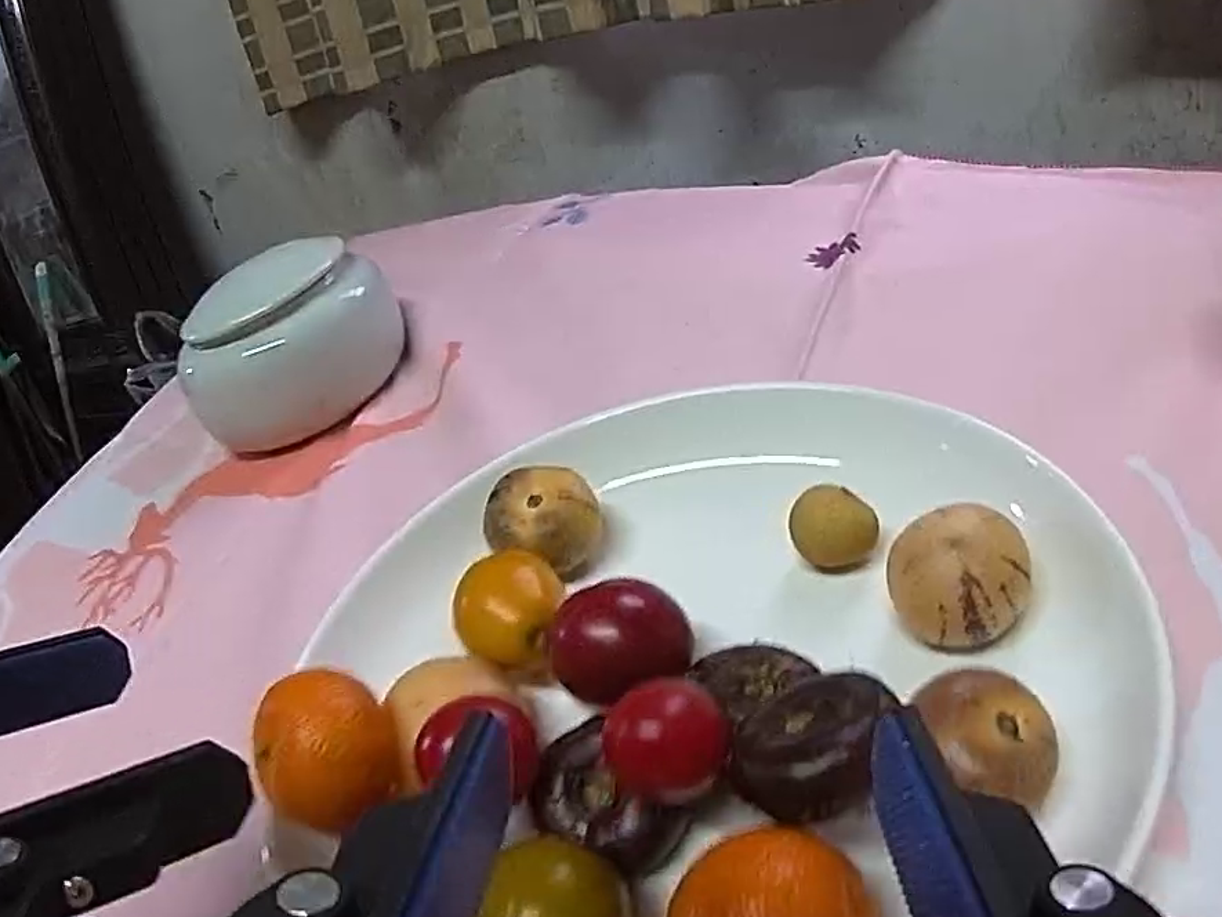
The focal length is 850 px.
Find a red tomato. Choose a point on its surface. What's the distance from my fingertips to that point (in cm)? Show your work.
Where the fingertips would meet: at (702, 748), depth ≈ 12.9 cm
Red tomato: at (664, 743), depth ≈ 18.4 cm
Forward = object depth - fingertip depth = 18.4 - 12.9 = 5.5 cm
Right of the fingertips ≈ -0.8 cm
Down from the fingertips ≈ 1.4 cm
Distance = sqrt(forward^2 + right^2 + down^2) = sqrt(5.5^2 + (-0.8)^2 + 1.4^2) = 5.7 cm
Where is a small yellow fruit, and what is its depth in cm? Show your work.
Pixel: (833, 531)
Opposite edges: (799, 495), (863, 560)
Span in pixels = sqrt((863 - 799)^2 + (560 - 495)^2) = 91 px
Physical span ≈ 2.9 cm
Depth = focal length * physical span / span in pixels = 850 * 2.9 / 91 = 27.1 cm
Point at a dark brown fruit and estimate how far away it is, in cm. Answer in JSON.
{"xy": [742, 681], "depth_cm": 21.9}
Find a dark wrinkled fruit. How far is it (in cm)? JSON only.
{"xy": [580, 798], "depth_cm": 20.0}
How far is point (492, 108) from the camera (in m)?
1.02
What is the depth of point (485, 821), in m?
0.11
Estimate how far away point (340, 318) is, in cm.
41.8
